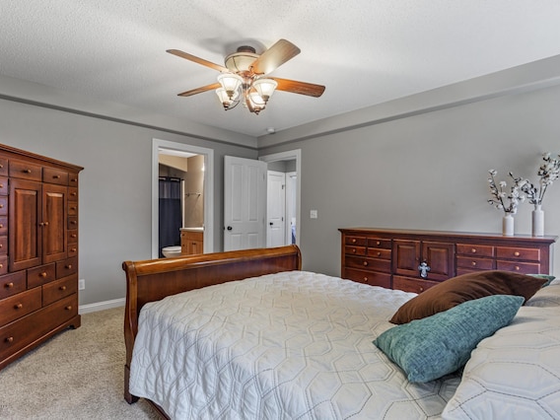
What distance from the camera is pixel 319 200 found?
4384 mm

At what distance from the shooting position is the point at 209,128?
4415mm

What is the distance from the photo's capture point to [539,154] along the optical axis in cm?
273

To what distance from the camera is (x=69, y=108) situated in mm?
3136

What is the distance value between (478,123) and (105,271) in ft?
14.4

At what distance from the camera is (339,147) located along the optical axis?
13.7 ft

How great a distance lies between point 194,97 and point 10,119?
1.83m

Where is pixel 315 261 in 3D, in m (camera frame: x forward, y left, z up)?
(4.40, -0.52, -0.76)

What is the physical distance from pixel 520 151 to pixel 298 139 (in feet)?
8.62

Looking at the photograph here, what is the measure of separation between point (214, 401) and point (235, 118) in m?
3.59

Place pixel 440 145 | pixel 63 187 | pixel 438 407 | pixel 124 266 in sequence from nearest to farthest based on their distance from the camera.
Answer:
pixel 438 407, pixel 124 266, pixel 63 187, pixel 440 145

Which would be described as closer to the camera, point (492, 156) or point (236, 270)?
point (236, 270)

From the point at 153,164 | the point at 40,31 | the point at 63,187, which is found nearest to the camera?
the point at 40,31

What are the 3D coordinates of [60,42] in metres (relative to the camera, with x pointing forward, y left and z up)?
(2.19, 1.66, 1.27)

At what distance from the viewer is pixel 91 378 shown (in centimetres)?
203

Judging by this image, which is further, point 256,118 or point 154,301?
point 256,118

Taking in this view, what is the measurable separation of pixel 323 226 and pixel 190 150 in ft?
7.31

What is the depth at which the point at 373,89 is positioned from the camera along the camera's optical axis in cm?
316

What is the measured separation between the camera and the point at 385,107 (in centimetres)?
354

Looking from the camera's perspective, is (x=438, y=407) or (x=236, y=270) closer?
(x=438, y=407)

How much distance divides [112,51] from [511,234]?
3.62m

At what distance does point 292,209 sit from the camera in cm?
686

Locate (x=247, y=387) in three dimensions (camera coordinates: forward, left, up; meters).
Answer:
(1.04, 0.11, -0.62)
